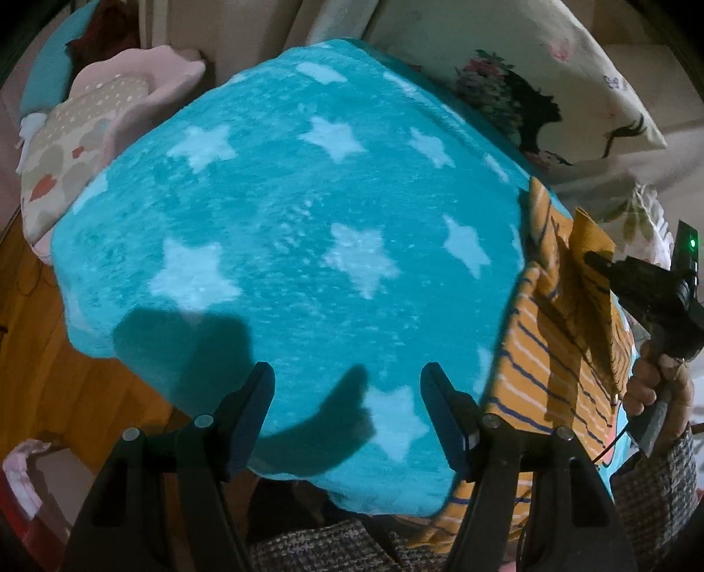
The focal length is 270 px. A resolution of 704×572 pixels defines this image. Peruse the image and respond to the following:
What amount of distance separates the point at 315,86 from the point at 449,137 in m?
0.17

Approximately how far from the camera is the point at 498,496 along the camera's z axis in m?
0.04

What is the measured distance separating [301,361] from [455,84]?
418mm

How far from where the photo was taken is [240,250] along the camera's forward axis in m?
0.16

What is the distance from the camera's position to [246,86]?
0.19m

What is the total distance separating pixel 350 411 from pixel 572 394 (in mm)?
286

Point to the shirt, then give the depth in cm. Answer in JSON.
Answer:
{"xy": [541, 383], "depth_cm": 21.4}

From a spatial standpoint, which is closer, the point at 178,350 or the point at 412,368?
the point at 178,350

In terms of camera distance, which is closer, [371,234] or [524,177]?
[371,234]

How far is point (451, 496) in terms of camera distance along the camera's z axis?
16.1 centimetres

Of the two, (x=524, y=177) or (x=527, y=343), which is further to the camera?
(x=524, y=177)

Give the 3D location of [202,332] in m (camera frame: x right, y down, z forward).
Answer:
(-0.085, 0.022, 0.141)

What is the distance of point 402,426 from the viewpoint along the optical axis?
6.55 inches

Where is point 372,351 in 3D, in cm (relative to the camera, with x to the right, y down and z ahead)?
(1.6, 3.7, 17.4)

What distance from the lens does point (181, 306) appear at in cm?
14.0

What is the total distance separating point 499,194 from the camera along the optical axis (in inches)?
10.99

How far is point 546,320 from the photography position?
240mm

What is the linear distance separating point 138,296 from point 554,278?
369 mm
